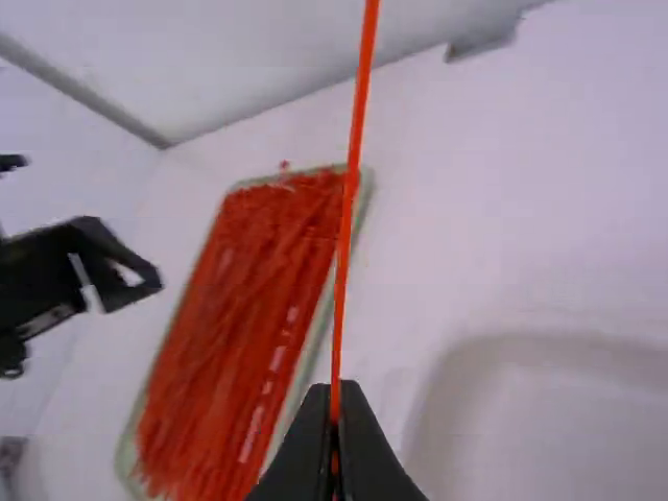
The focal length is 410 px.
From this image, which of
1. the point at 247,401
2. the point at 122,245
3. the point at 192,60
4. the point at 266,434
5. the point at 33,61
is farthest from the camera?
the point at 33,61

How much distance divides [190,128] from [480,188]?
670 millimetres

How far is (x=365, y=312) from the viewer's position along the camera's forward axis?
321mm

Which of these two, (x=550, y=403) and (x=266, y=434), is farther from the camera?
(x=266, y=434)

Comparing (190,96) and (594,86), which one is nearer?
(594,86)

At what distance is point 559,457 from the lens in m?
0.196

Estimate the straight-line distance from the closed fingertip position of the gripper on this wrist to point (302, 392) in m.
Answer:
0.245

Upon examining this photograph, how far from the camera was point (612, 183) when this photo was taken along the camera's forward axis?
23.6 centimetres

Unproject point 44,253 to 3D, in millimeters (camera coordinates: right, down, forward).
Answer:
(-183, -1, 255)

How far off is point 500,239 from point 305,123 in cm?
32.6

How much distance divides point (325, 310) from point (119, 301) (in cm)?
15.4

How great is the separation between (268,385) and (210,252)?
0.729 feet

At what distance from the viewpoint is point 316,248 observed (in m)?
0.366

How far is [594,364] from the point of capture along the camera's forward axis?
19.8 centimetres

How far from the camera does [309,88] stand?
1.848 feet

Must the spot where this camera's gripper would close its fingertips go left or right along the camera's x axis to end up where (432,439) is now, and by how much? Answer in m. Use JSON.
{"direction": "right", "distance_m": 0.052}

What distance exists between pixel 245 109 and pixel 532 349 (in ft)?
1.955

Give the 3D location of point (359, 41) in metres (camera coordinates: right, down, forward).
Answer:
(0.027, -0.240, 0.455)

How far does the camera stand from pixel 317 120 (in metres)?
0.498

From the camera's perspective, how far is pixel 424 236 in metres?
0.313

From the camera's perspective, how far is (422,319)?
0.934ft

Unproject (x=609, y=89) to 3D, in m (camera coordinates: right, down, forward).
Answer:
(0.177, -0.107, 0.261)

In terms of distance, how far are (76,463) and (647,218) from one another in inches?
27.57

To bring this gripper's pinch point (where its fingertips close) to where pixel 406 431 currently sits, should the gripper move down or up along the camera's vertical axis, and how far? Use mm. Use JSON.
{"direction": "down", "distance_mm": 58}

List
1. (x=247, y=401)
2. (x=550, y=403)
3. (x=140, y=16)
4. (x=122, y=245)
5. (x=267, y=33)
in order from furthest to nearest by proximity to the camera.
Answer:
(x=140, y=16) > (x=267, y=33) > (x=247, y=401) > (x=122, y=245) > (x=550, y=403)

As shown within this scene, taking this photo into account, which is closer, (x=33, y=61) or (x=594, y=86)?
(x=594, y=86)

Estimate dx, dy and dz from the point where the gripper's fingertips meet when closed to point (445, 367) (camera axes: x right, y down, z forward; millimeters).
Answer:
(59, 26, 127)
